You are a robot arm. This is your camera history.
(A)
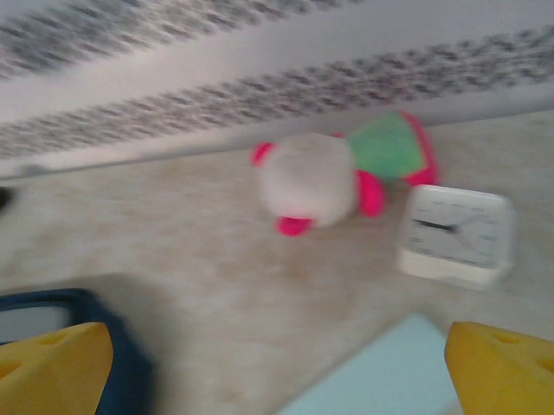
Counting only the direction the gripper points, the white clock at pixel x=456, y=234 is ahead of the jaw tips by 0.205 m.
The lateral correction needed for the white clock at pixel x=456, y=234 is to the right.
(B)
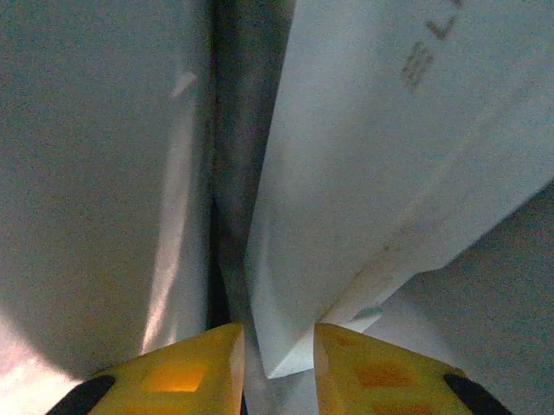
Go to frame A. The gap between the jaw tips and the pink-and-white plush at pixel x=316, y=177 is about 0.267 m.
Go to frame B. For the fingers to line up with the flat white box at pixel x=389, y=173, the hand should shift 0.019 m right.
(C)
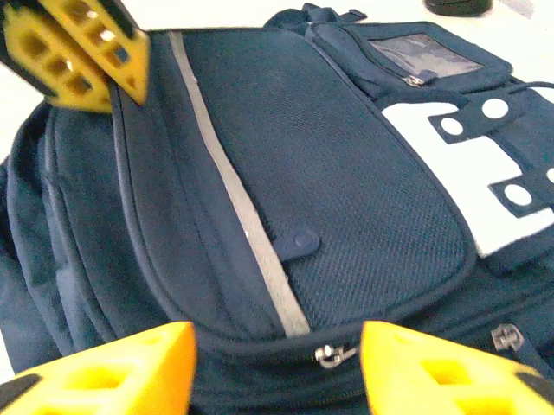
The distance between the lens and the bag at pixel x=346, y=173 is 0.171 m.
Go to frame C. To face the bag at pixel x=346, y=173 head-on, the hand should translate 0.035 m right and 0.015 m up.
